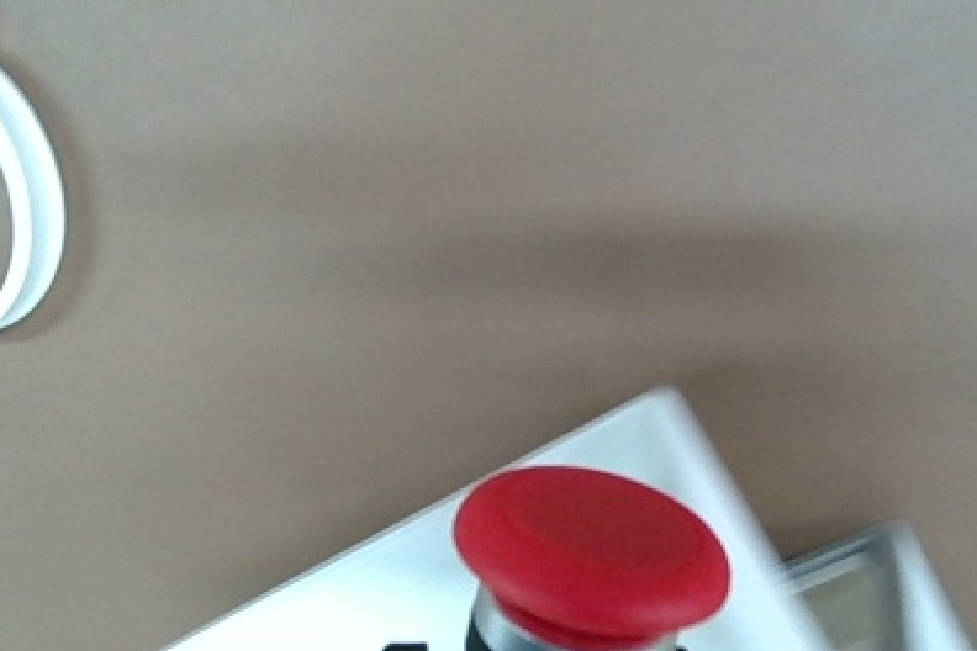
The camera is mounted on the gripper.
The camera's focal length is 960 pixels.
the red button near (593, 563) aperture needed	39 mm
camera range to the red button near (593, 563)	128 mm
